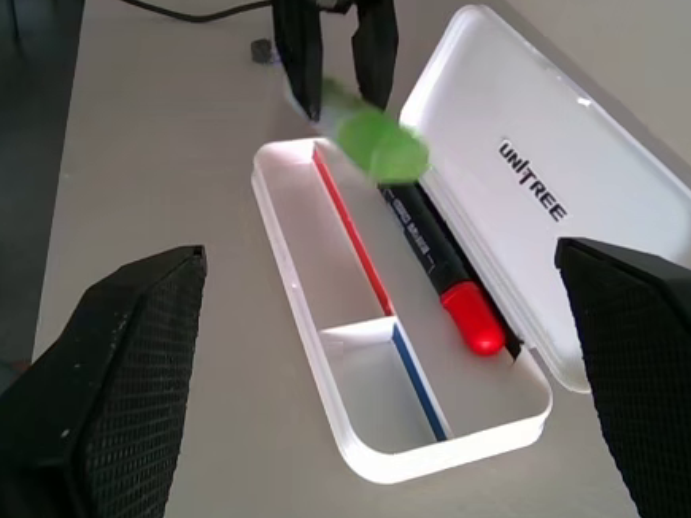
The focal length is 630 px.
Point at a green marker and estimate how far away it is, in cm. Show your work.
Location: (391, 154)
Opposite edges: (348, 155), (385, 114)
Size in the image = sqrt((385 - 348)^2 + (155 - 114)^2) = 55 px
True size ≈ 2.6 cm
Distance from the camera = focal length * true size / size in the image = 630 * 2.6 / 55 = 29.8 cm
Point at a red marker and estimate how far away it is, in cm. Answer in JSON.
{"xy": [464, 301], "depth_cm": 28.3}
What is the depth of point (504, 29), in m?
0.311
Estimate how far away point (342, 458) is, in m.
0.242
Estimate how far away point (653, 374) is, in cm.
7.4
